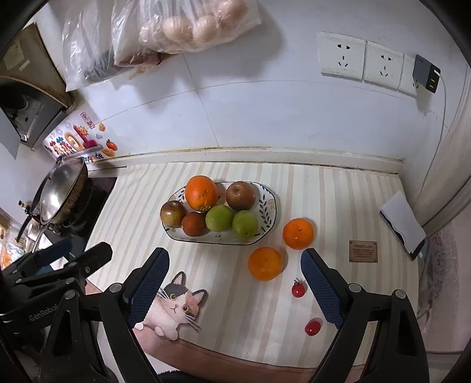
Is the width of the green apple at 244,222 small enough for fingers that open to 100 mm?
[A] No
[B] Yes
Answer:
B
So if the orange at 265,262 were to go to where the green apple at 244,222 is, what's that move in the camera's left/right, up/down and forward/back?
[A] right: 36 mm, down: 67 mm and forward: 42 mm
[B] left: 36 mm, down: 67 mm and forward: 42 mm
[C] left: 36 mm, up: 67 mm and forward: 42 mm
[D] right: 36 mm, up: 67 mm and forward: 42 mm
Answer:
C
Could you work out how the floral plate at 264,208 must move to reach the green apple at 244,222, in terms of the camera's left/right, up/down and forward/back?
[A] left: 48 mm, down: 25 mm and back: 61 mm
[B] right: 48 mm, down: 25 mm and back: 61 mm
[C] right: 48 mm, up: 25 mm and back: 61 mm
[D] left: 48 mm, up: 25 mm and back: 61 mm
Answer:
A
